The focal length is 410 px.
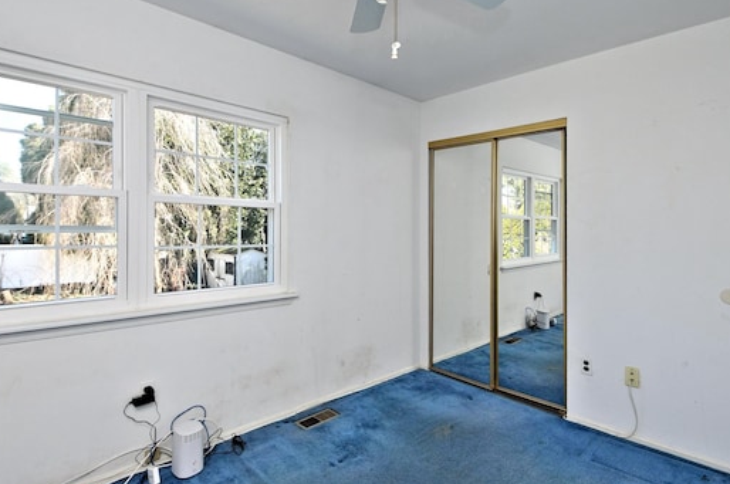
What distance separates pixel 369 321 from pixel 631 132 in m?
2.37

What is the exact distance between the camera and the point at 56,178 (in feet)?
6.78

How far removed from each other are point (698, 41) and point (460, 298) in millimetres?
2462

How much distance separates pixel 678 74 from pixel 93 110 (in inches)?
135

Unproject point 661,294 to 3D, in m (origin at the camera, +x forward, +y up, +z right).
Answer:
(2.56, -0.33, 1.86)

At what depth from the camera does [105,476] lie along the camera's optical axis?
217cm

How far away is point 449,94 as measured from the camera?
144 inches

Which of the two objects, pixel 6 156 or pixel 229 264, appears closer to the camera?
pixel 6 156

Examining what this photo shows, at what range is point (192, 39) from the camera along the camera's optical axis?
244cm

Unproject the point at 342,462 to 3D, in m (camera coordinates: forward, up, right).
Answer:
(2.38, -1.28, -0.13)

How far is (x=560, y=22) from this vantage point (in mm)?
2390

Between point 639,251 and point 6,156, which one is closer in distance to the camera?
point 6,156

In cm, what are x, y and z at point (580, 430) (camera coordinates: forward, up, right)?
(277, -128, 146)

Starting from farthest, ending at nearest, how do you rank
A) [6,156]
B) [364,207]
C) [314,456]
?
[364,207] > [314,456] > [6,156]

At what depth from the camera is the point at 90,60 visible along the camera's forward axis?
2093 mm

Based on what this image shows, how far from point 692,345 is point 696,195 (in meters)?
0.91

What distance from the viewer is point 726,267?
2345 millimetres

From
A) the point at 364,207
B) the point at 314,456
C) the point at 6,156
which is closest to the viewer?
the point at 6,156

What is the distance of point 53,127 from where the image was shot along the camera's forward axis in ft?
6.85

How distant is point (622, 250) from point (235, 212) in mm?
2615

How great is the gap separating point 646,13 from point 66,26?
3116mm

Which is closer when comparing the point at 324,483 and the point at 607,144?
the point at 324,483

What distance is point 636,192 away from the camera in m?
2.64
